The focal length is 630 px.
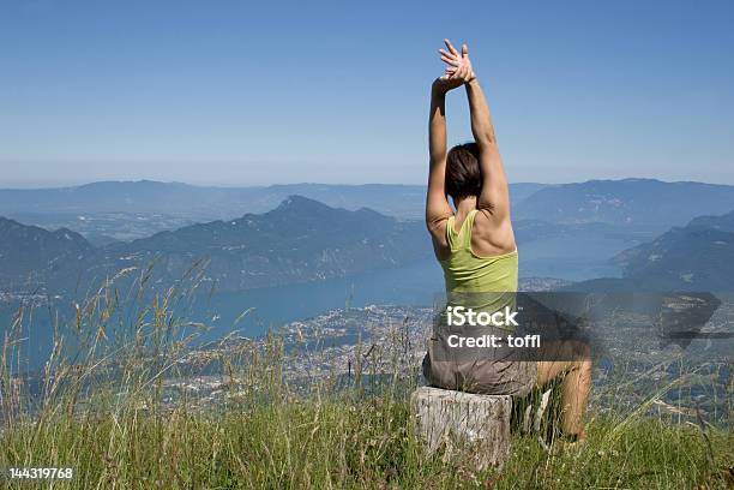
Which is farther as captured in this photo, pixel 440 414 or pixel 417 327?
pixel 417 327

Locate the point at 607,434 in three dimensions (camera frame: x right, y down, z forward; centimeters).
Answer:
(139, 109, 361)

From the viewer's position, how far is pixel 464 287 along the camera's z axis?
348cm

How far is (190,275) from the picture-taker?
3973 millimetres

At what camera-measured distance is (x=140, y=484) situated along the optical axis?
8.63 ft

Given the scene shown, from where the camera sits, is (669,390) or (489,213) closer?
(489,213)

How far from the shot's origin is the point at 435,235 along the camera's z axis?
357 centimetres

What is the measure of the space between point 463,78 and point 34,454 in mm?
2925

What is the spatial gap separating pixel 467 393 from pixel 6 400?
8.00ft

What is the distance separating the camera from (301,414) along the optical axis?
359cm

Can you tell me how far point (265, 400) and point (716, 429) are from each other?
2568mm

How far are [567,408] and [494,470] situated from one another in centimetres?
70

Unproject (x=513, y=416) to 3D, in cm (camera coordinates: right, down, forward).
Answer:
(85, 99, 362)

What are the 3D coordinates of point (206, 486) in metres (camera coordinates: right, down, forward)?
(-0.74, 1.11, 2.88)

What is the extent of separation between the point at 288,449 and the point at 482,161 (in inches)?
71.0

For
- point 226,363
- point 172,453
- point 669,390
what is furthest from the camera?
point 669,390

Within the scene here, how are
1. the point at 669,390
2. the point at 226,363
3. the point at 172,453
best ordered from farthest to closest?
the point at 669,390, the point at 226,363, the point at 172,453

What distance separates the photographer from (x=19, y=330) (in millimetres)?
3564

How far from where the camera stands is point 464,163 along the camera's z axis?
347 centimetres

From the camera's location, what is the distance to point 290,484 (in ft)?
8.27

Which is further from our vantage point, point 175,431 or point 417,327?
point 417,327

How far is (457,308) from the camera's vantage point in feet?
11.6

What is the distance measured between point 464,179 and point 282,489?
1.85 metres
